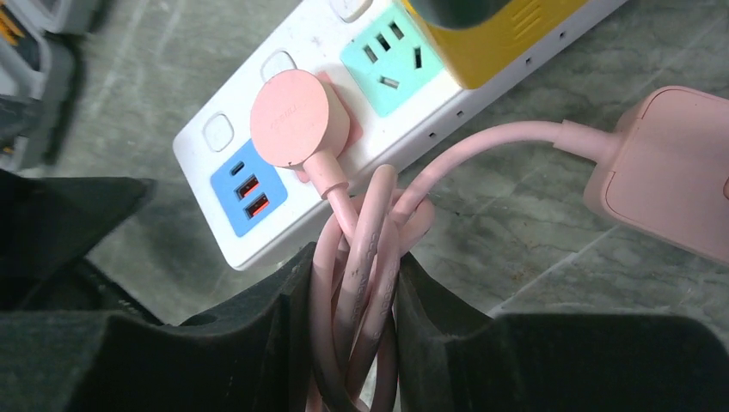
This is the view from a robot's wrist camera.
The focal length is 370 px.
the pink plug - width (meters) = 0.037
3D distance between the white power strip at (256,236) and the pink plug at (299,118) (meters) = 0.060
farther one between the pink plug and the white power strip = white power strip
